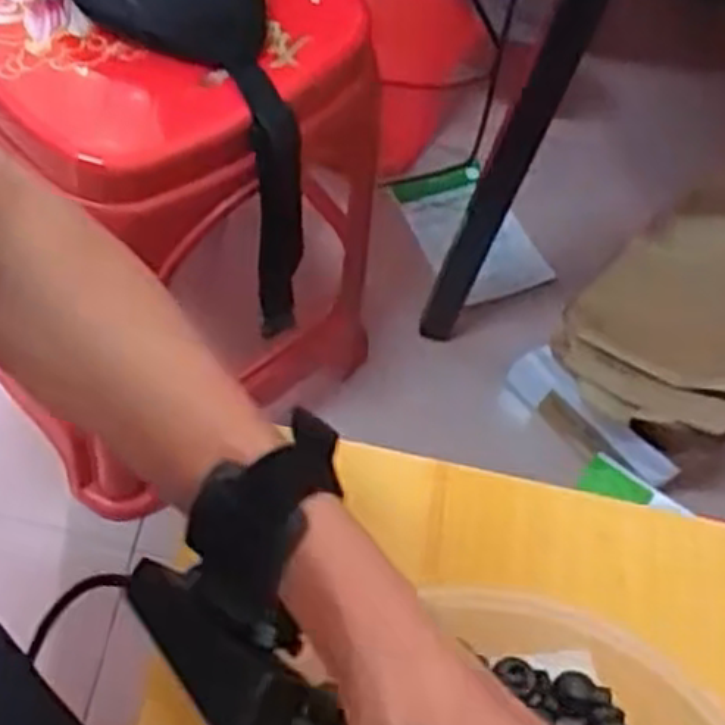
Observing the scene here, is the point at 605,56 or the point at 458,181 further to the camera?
the point at 605,56

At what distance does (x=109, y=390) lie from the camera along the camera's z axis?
1.088ft

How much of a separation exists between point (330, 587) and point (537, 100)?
0.761m

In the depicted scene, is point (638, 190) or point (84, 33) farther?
point (638, 190)

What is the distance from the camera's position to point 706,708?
1.338 feet

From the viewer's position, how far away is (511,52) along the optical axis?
3.840 feet

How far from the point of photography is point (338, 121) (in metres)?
0.714

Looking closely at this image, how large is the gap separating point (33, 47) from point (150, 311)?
0.371m

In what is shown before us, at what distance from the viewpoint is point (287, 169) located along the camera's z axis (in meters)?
0.664

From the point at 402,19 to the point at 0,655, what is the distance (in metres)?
0.837

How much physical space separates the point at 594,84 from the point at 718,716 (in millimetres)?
1028

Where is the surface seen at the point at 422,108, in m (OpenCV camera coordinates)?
(0.064, -0.279, 1.139)

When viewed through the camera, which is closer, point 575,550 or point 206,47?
point 575,550

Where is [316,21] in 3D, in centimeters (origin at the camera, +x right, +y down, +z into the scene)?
(-3.2, -23.6, 71.1)

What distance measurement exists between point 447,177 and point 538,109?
19.5cm

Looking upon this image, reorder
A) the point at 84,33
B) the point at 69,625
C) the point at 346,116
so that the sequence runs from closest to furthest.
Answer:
the point at 84,33, the point at 346,116, the point at 69,625

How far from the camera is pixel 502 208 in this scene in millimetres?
1086

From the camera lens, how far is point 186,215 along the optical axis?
2.346 feet

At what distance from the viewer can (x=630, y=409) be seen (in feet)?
3.054

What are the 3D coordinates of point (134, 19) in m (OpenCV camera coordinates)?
(-0.150, -0.227, 0.664)

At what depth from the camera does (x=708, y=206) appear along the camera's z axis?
106.3cm

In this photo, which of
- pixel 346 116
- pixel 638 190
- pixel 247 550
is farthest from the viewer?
pixel 638 190
